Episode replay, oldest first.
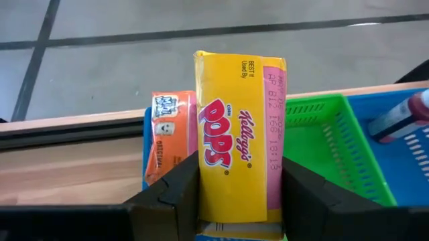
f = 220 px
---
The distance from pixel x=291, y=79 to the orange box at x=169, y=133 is 1.37 m.
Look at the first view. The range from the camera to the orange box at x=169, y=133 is 0.15 m.
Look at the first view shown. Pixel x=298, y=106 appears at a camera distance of 0.26 m.
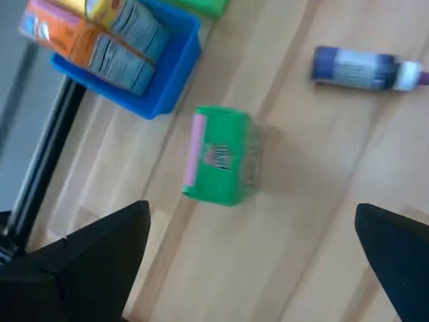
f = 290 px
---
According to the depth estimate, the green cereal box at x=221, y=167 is 0.22 m from the camera.
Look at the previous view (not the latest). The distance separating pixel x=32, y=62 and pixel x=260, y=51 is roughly 1.47 m.
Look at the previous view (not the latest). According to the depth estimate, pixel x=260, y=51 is 1.49 m from the camera.
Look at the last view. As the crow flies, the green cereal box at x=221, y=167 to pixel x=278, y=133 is 0.13 m.
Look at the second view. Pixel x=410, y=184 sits 0.28 m from the camera.
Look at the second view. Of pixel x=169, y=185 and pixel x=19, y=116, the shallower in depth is pixel x=169, y=185.
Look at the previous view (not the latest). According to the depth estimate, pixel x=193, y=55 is 1.44 m from the camera.
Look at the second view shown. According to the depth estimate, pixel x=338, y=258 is 0.30 m from the camera.
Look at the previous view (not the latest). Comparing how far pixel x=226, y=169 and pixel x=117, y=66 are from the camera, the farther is pixel x=117, y=66.
